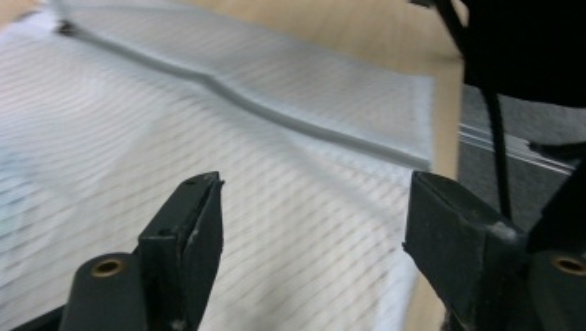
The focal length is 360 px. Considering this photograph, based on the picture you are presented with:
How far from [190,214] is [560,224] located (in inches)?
14.46

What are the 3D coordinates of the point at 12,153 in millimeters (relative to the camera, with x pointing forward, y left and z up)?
(175, 140, 6)

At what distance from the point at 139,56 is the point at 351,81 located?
145 millimetres

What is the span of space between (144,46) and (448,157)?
0.706 ft

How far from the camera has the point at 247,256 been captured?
0.539 ft

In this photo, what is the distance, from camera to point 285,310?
152 millimetres

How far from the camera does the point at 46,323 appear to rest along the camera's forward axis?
0.059 m

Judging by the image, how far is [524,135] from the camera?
1.199m

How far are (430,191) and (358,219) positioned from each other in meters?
0.096

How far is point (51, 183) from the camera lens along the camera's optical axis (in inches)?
6.64

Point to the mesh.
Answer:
[186, 104]

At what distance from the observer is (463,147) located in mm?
1148

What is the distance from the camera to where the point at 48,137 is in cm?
18.7

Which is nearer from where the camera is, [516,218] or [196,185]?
[196,185]

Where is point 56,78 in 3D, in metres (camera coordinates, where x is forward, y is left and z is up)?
(0.216, 0.145, 0.053)

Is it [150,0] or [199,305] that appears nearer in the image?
[199,305]

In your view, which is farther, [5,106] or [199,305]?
[5,106]

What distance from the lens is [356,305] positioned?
0.157 m
